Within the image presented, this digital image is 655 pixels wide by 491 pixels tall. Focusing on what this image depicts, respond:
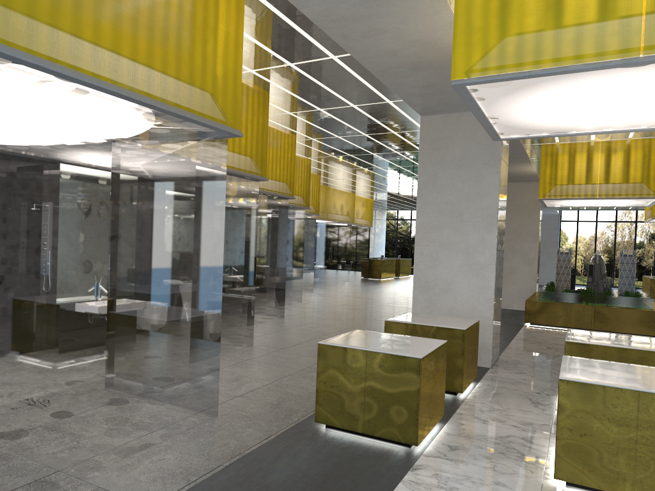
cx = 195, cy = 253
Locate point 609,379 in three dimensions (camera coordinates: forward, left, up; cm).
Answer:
(560, -425, -129)

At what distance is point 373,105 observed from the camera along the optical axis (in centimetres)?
1345

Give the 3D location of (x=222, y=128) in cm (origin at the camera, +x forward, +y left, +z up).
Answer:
(703, -37, 161)

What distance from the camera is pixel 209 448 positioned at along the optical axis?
20.9 ft

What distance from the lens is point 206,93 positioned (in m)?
6.77

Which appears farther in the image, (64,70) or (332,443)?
(332,443)

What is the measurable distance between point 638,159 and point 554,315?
522 centimetres

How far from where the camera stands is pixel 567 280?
19173 mm

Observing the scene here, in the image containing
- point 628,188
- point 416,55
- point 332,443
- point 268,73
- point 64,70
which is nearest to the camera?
point 64,70

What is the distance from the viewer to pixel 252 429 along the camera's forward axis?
7.07 meters

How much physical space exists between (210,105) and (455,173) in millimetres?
7285

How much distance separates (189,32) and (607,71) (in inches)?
167

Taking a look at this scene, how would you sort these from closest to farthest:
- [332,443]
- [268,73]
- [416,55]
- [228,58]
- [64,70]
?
[64,70] < [332,443] < [228,58] < [416,55] < [268,73]

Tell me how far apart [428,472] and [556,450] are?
1.27 meters

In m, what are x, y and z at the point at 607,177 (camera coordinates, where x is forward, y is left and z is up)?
(16.51, -12.48, 2.31)

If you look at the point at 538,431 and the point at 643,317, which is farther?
the point at 643,317

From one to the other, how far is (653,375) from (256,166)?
8024 millimetres

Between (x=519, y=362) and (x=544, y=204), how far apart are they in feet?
32.0

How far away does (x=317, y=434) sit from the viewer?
22.9 ft

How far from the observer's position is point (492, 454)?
21.3ft

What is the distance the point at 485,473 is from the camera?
5947mm

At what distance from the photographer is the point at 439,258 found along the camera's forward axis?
11896 mm

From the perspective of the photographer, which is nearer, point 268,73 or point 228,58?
point 228,58
